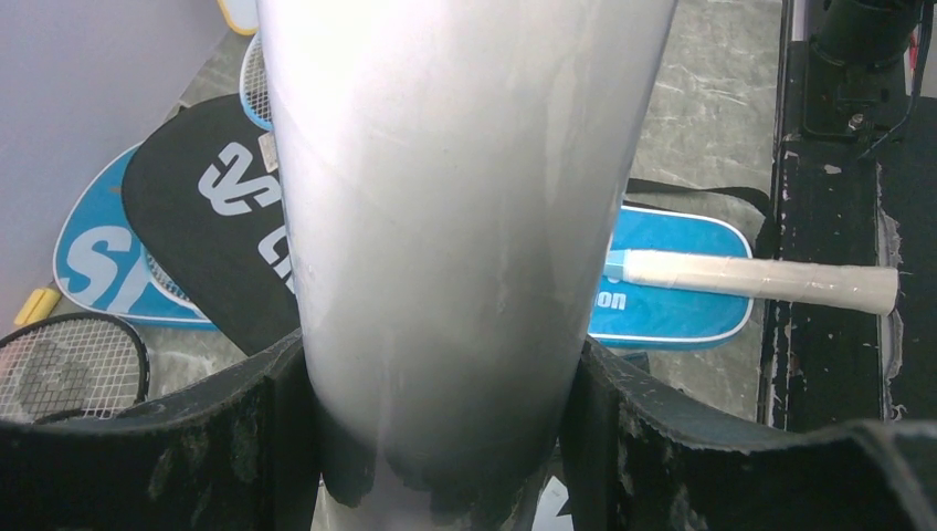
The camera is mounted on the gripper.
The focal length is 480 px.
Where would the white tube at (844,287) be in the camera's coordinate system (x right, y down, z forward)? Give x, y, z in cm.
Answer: 23.4, 1.1, 29.3
